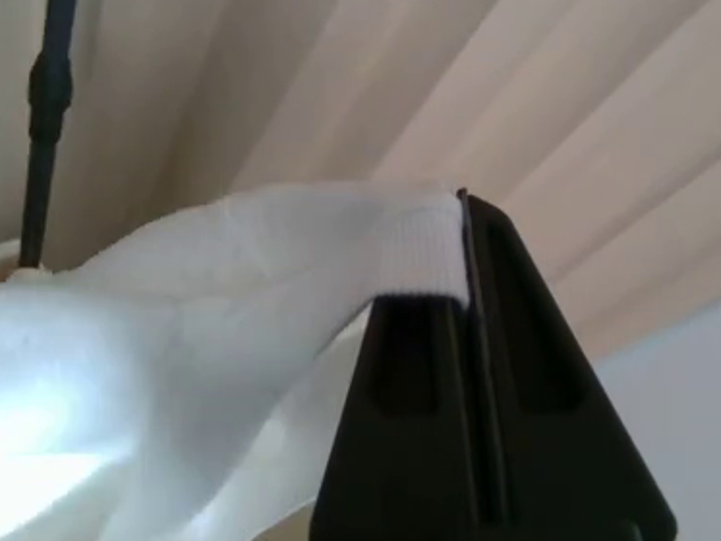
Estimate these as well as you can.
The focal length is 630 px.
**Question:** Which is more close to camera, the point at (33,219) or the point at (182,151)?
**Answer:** The point at (33,219).

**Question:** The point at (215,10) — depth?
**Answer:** 83 cm.

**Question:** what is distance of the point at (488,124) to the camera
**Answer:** 82 cm.

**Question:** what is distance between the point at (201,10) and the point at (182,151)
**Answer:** 28 cm.

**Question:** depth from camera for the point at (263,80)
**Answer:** 86 cm.

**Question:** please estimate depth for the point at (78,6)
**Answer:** 76 cm.

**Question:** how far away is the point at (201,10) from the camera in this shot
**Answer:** 82 cm.

